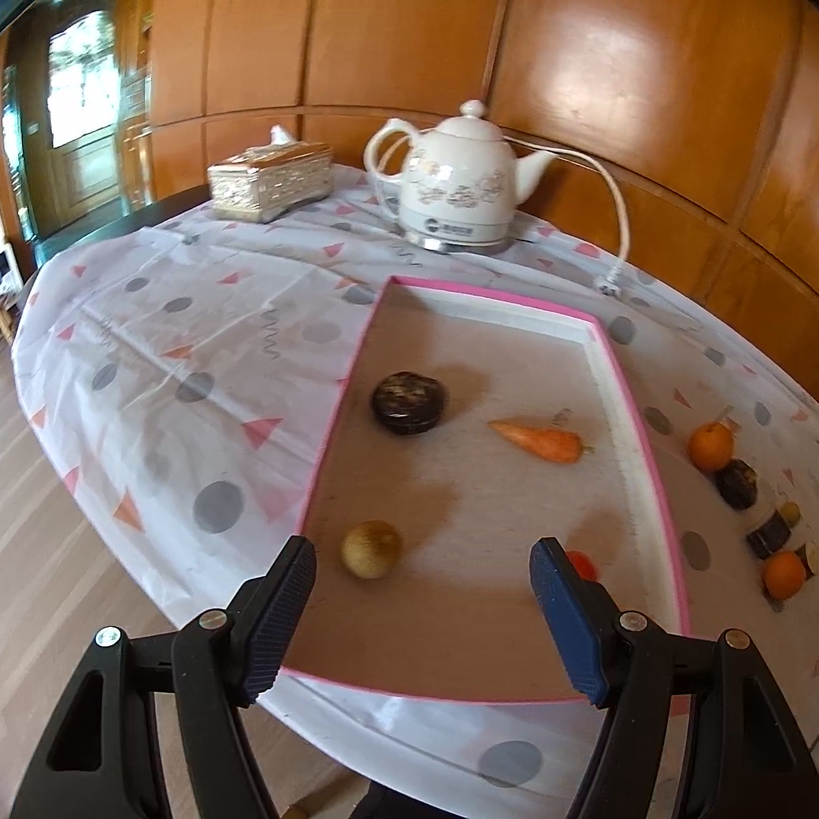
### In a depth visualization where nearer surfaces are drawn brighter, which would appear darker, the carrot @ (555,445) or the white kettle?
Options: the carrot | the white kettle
the white kettle

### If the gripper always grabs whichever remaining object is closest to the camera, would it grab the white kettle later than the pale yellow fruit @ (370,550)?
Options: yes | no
yes

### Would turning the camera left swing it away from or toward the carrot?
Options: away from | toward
away from

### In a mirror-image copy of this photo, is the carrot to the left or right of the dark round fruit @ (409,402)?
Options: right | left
left

